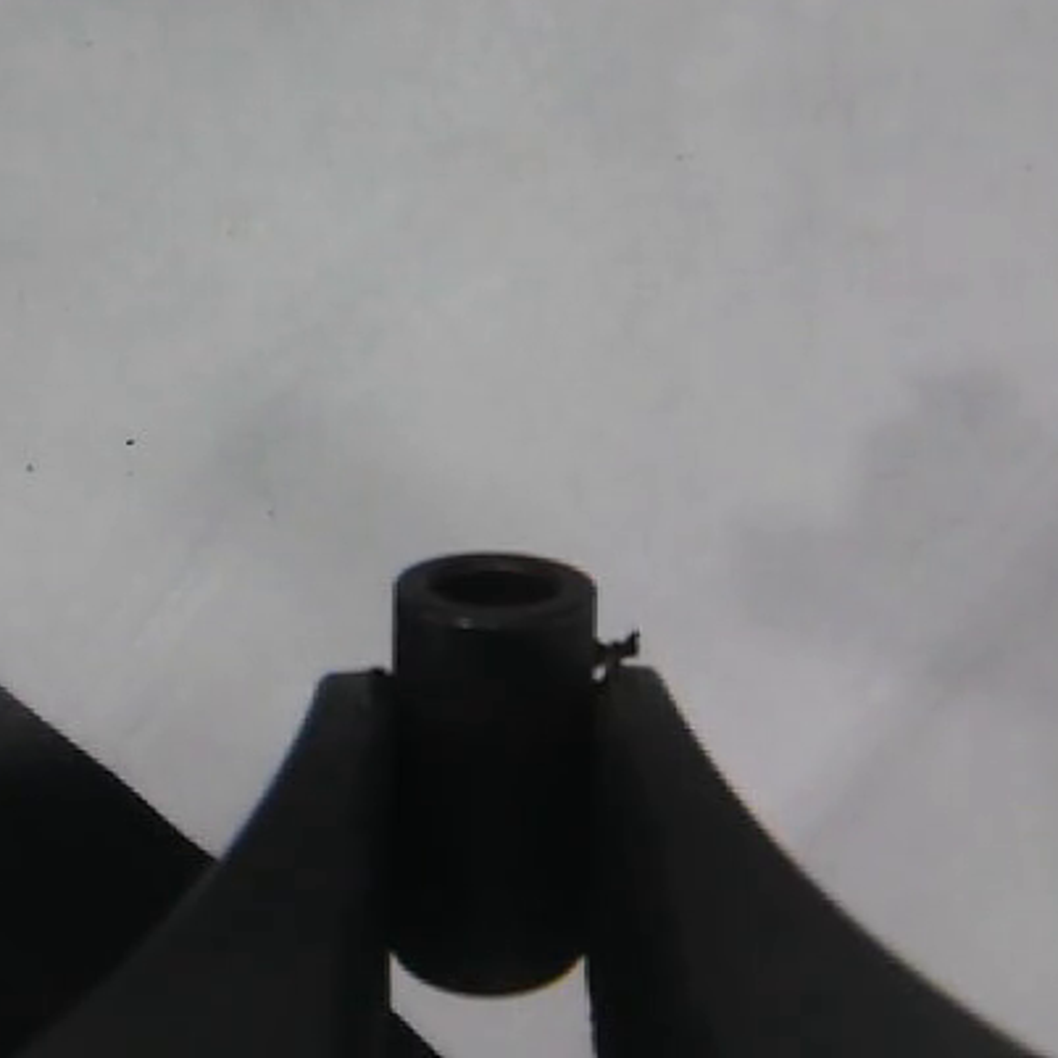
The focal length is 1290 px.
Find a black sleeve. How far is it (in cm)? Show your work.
Position in the image: (490, 756)
Edges: (506, 554), (506, 993)
Size in pixels = 993 - 554 = 439 px
Real size: about 3.6 cm
Distance from the camera = focal length * real size / size in pixels = 1290 * 3.6 / 439 = 10.6 cm
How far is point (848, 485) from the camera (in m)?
0.290
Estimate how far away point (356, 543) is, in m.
0.296
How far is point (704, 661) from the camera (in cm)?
29.2
